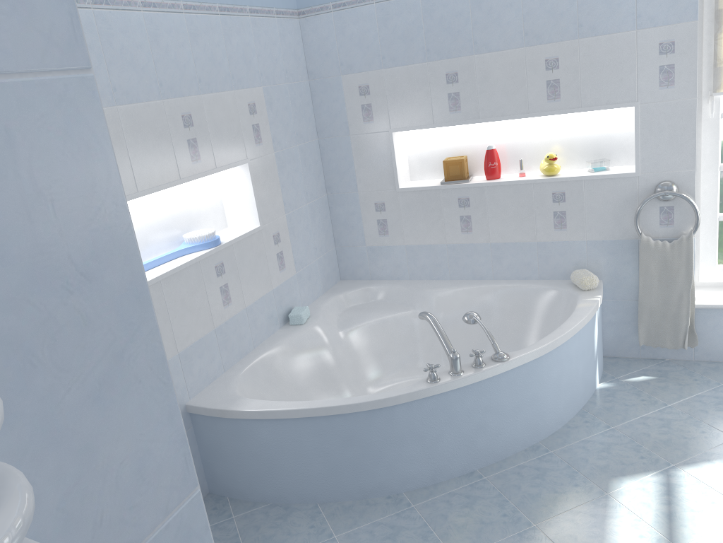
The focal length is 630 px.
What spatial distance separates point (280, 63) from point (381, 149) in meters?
0.72

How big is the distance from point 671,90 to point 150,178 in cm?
236

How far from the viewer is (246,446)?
257cm

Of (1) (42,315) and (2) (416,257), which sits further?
(2) (416,257)

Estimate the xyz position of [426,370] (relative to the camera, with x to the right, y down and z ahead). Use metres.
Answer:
(0.26, 0.39, 2.49)

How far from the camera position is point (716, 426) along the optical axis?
8.86 ft

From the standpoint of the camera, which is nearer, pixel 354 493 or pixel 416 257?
pixel 354 493

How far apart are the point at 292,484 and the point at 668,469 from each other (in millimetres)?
1504

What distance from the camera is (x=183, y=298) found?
262cm

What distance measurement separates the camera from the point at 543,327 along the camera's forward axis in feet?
11.0

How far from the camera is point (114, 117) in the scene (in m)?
2.29

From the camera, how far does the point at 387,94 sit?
3.45 meters

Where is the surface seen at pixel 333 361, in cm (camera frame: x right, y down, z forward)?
(-15, 47, 326)

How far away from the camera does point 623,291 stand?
3.29 m

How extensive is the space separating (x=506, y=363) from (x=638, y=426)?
0.73 m

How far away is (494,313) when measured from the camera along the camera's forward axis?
346 centimetres

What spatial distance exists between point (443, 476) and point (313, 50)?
7.80 feet

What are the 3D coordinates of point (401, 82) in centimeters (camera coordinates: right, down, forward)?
(22, -102, 340)

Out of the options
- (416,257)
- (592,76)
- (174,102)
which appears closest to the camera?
(174,102)

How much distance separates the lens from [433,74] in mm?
3314

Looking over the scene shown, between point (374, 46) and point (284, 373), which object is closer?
point (284, 373)

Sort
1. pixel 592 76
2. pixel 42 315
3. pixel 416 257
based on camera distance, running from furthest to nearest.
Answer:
pixel 416 257 → pixel 592 76 → pixel 42 315

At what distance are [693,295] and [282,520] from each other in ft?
7.37
